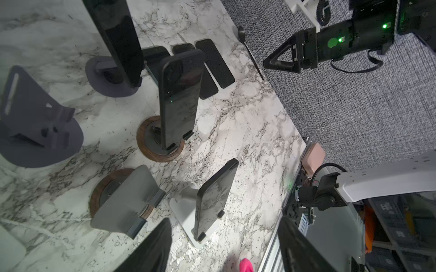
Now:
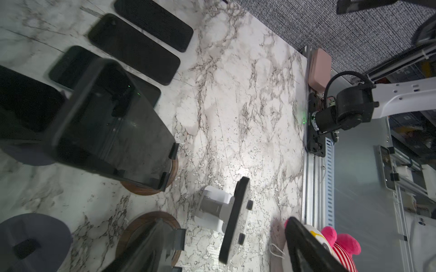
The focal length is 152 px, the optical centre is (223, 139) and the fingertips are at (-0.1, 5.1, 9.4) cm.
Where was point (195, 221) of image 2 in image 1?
[169, 203]
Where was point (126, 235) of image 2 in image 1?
[115, 175]
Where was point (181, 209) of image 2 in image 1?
[164, 186]
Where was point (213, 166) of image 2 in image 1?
[205, 171]
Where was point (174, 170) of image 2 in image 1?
[177, 153]
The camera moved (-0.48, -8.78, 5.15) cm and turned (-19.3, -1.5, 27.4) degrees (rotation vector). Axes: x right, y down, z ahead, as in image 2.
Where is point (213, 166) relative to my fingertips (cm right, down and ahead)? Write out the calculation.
Same point in image 1: (205, 171)
Lens distortion: small
Without the rotation = (205, 171) rotated by (19.3, 1.5, -27.4) degrees = (214, 125)
Parallax in y = 125 − 166 = -41 px
Pixels from centre = 125 − 139 = -14 px
Depth = (focal length × move down − pixels from centre × move ahead) / parallax = (152 × (-8.78) − (-14) × 5.15) / (-41) = (-1334.56 − (-72.1)) / (-41) = -1262.46 / (-41) = 30.8 cm
Right of the camera ≈ -2.0 cm
Down from the camera ≈ 5.0 cm
Offset = (right, down, depth) − fingertips = (-2.0, 5.0, 30.8) − (-0.1, 5.1, 9.4) = (-1.9, -0.1, 21.4) cm
Between the fingers? no
